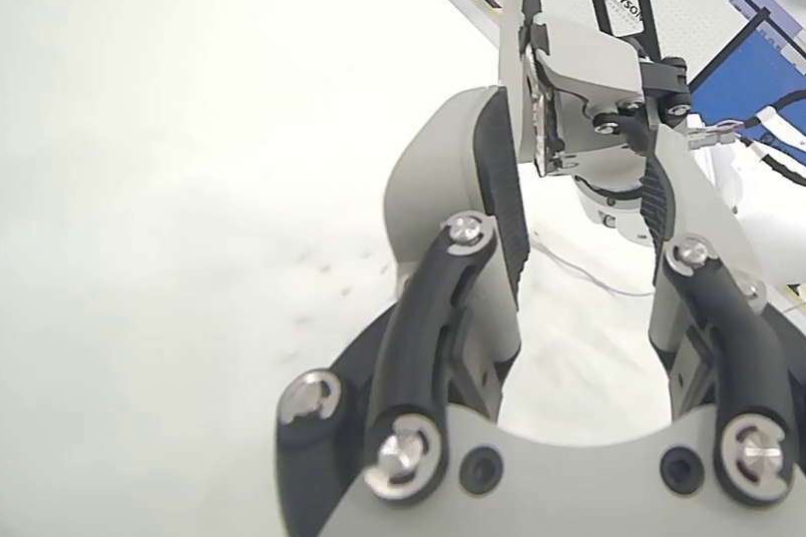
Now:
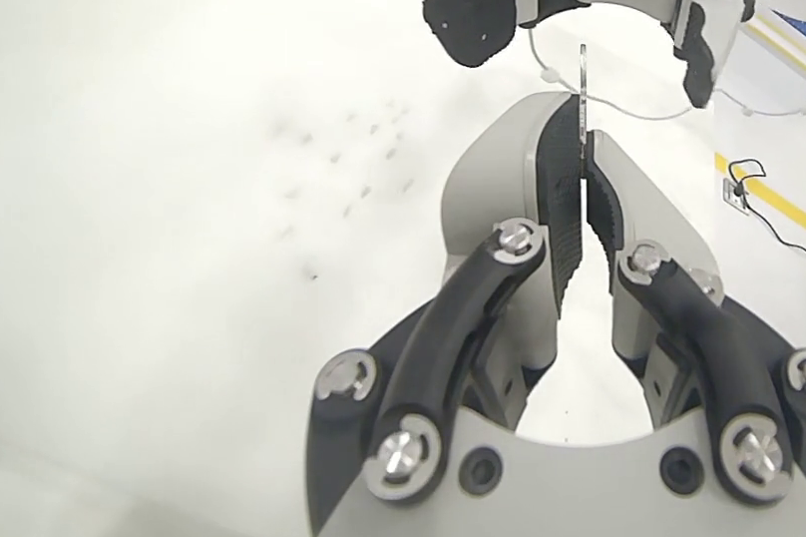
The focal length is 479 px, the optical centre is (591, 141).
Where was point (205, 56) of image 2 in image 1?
[250, 177]
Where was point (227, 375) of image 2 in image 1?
[197, 497]
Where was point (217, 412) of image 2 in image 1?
[180, 535]
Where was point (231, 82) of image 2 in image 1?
[266, 204]
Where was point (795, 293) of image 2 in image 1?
hidden
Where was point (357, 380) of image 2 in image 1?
on the gripper
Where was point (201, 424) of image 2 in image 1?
out of view
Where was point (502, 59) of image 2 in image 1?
hidden
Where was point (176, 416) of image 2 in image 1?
[141, 530]
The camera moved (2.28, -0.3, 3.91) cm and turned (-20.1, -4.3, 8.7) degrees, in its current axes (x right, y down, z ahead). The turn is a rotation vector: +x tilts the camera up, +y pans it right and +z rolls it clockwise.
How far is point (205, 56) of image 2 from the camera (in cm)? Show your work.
In image 1: (250, 177)
Lens distortion: too large to triangulate
Estimated depth: about 24.3 cm
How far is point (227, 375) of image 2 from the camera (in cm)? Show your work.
In image 1: (197, 497)
Lens distortion: too large to triangulate
Estimated depth: about 17.4 cm
